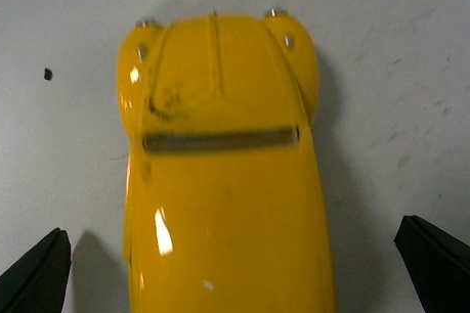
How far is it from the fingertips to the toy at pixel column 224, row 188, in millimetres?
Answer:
Looks like 22 mm.
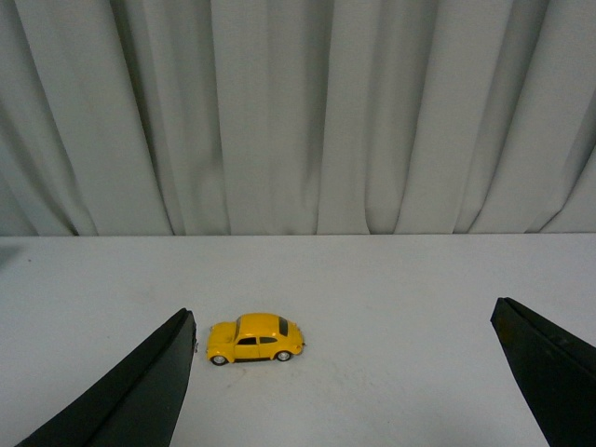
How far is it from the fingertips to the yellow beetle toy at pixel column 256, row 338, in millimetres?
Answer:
Looks like 287 mm.
